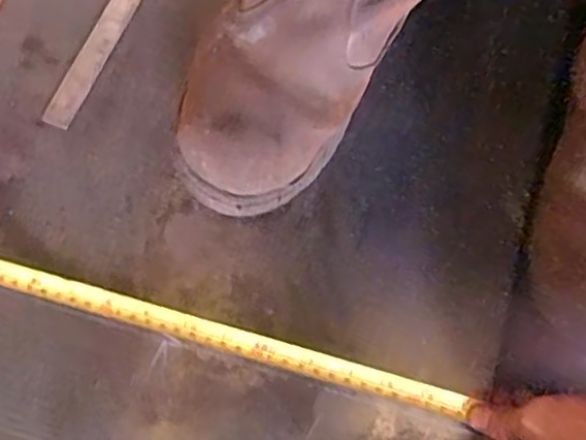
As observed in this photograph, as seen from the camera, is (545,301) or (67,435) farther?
(545,301)

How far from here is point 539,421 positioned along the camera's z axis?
0.33 meters

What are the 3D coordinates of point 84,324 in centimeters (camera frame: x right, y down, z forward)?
(-13.1, 6.6, 40.0)

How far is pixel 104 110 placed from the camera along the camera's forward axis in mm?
459

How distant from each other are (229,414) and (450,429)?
0.13 metres

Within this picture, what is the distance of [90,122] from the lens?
17.89 inches

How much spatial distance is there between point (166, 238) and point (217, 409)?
0.12m

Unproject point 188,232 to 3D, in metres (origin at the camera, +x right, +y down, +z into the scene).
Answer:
(-0.069, 0.009, 0.428)

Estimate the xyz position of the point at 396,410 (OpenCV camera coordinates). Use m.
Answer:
(0.063, 0.116, 0.394)

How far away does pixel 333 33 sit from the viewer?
404 millimetres

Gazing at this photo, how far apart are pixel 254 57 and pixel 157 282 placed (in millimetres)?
153

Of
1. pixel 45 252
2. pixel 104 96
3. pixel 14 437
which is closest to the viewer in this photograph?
pixel 14 437

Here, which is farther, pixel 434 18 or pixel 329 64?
pixel 434 18

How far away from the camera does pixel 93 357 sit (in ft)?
1.29

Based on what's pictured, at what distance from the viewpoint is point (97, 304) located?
1.331 feet

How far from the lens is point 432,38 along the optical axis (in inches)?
18.50

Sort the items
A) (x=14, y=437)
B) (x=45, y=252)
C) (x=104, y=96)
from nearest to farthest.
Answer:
(x=14, y=437), (x=45, y=252), (x=104, y=96)

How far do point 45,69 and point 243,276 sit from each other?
210 millimetres

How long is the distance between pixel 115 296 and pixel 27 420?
0.09 m

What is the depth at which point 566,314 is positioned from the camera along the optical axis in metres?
0.41

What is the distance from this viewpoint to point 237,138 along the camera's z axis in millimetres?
389

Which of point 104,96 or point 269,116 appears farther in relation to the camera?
point 104,96

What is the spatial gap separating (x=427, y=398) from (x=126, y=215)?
22.6 cm
